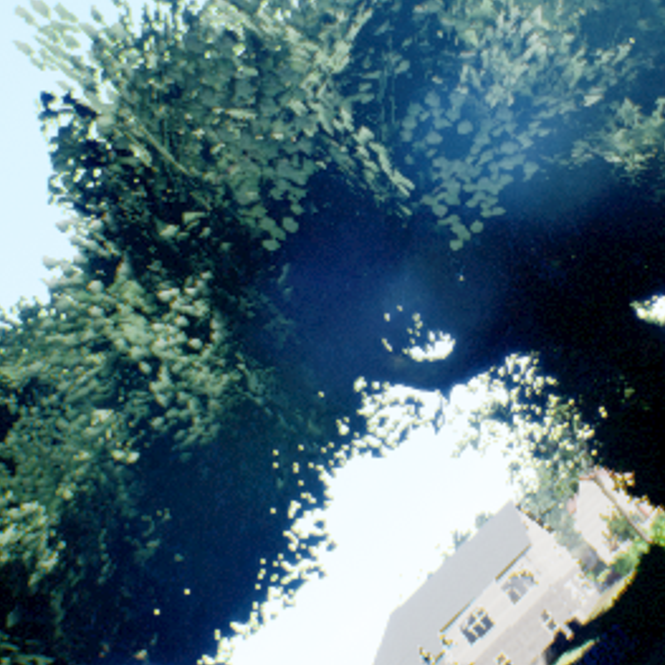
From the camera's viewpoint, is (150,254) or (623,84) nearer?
(623,84)

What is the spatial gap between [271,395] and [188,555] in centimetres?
2009

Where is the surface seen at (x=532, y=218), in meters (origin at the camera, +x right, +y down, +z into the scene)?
(5.64, -3.26, 21.98)

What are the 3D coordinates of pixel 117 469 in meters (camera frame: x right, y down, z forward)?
(-7.34, 4.55, 31.15)

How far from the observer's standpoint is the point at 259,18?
15.9 m

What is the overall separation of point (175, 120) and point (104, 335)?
373 inches

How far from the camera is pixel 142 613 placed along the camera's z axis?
124ft

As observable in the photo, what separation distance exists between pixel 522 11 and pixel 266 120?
6.78 metres

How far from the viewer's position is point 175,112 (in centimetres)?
1417

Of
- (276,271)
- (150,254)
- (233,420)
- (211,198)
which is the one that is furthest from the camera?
(150,254)

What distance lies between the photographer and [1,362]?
38961 mm

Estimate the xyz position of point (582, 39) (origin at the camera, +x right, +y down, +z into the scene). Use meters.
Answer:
(5.96, -7.04, 17.96)

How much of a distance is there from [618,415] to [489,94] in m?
31.6

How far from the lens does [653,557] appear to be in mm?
50000

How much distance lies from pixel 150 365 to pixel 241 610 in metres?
20.7

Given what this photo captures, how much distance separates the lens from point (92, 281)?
2298 cm

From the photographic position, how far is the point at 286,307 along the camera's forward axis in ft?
73.9

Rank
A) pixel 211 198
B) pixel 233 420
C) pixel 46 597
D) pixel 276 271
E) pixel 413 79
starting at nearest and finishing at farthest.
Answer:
1. pixel 211 198
2. pixel 413 79
3. pixel 276 271
4. pixel 233 420
5. pixel 46 597

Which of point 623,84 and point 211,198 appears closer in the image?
point 211,198

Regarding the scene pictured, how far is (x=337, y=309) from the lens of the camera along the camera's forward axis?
74.1 ft

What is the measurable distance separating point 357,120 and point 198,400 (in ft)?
27.0

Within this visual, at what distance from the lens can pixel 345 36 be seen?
15.0 metres

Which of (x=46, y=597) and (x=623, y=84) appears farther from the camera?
(x=46, y=597)
